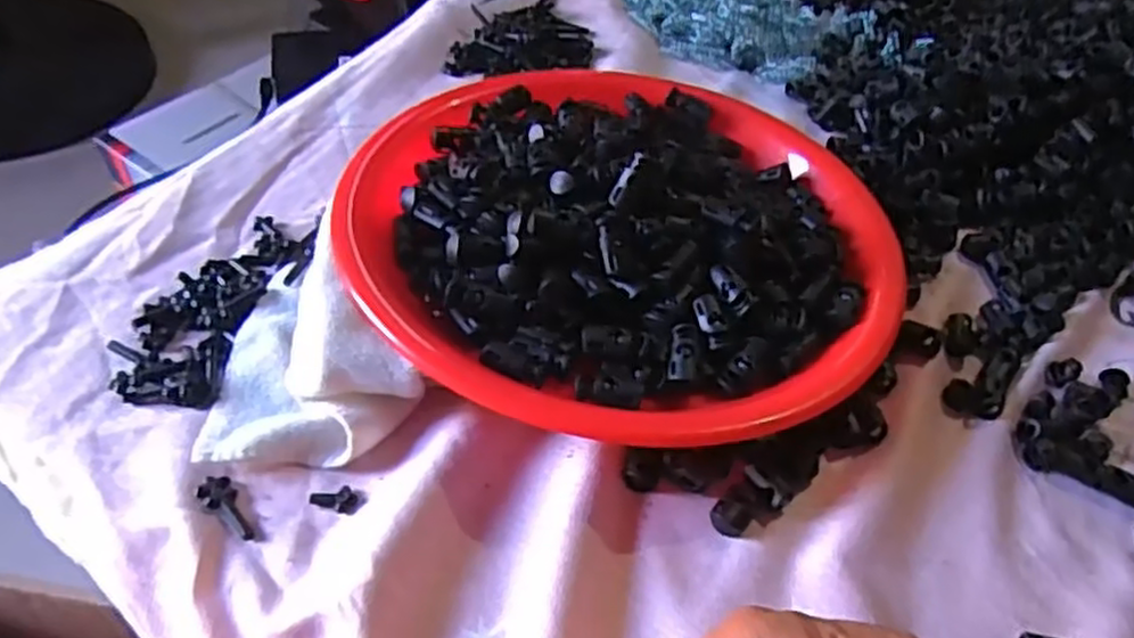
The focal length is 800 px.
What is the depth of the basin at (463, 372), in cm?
38.6
